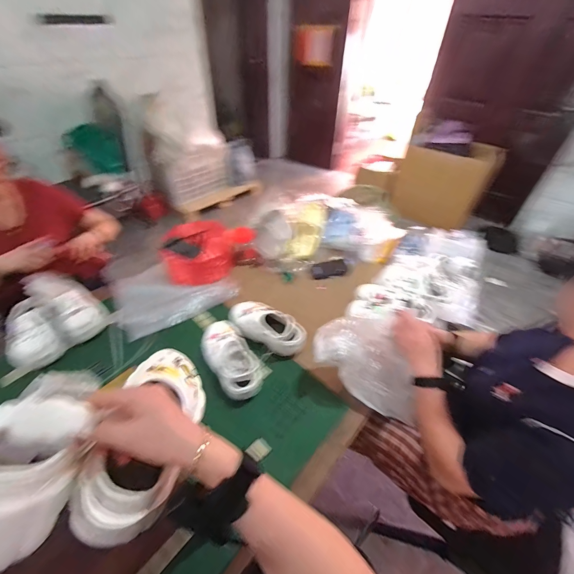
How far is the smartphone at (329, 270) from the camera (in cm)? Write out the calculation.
Opposite edges: (309, 272), (348, 266)
Physical span parallel to the image plane ≈ 16.3 cm
Apparent span = √((348 − 309)² + (272 − 266)²) = 39 px
Focal length ≈ 280 px
Depth = focal length × physical span ÷ apparent span = 280 × 16.3 ÷ 39 = 117.0 cm
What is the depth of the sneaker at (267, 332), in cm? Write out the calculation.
Opposite edges: (232, 306), (304, 346)
Physical span parallel to the image plane ≈ 26.1 cm
Apparent span = √((304 − 232)² + (346 − 306)²) = 82 px
Depth = focal length × physical span ÷ apparent span = 280 × 26.1 ÷ 82 = 89.1 cm
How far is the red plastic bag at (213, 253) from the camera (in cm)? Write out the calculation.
Opposite edges: (162, 241), (253, 241)
Physical span parallel to the image plane ≈ 36.9 cm
Apparent span = 253 − 162 = 91 px
Depth = focal length × physical span ÷ apparent span = 280 × 36.9 ÷ 91 = 113.5 cm
